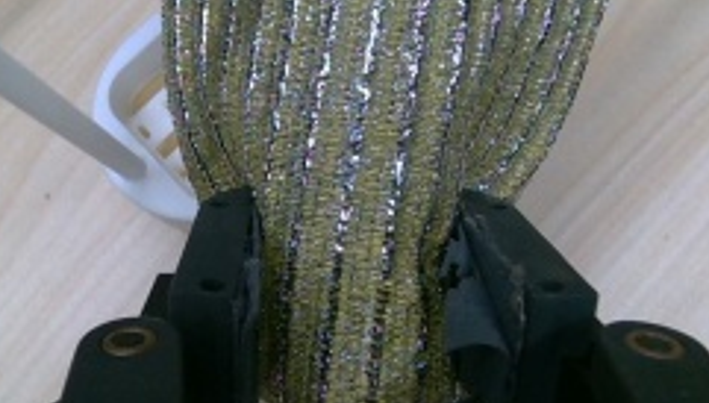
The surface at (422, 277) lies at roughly 3.7 inches from the camera.
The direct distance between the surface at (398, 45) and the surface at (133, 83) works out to 5.0 inches.
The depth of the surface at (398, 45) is 3.5 inches.
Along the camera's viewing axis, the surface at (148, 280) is 7.7 inches out.
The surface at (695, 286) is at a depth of 7.5 inches.
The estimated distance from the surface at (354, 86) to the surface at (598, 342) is 1.8 inches.
